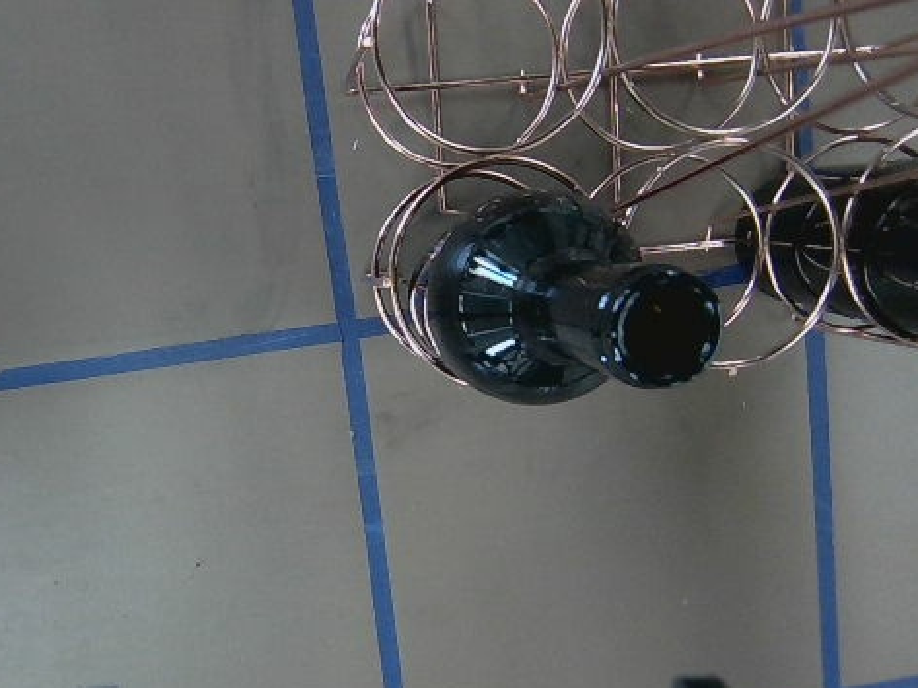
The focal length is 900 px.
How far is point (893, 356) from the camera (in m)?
0.463
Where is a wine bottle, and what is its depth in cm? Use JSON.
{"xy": [541, 304], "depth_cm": 25.7}
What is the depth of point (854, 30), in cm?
44.1
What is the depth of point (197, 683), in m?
0.473
